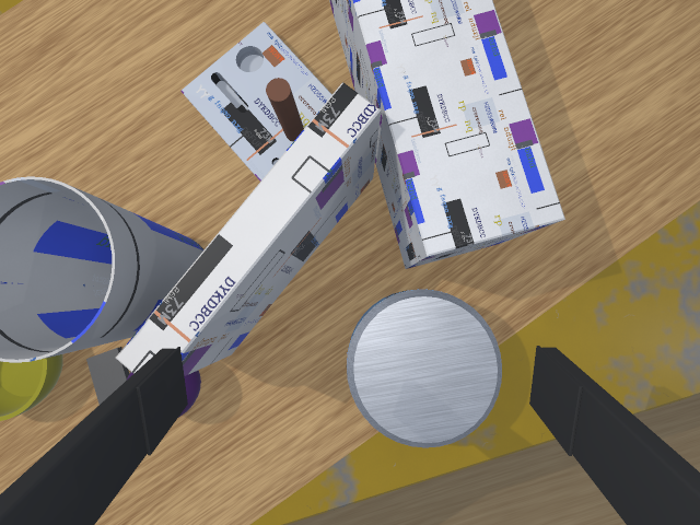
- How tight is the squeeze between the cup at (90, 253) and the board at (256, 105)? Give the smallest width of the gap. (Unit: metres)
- approximately 0.057 m
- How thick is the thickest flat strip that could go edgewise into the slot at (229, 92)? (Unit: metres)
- approximately 0.007 m
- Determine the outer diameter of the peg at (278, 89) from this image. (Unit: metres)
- approximately 0.013 m
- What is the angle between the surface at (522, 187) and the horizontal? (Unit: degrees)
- approximately 0 deg
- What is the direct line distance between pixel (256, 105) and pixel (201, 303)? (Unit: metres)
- approximately 0.148 m
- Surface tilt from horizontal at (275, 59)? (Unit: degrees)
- approximately 0 deg
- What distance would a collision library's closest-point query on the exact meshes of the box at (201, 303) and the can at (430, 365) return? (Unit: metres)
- approximately 0.050 m
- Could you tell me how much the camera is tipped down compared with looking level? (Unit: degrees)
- approximately 84 deg
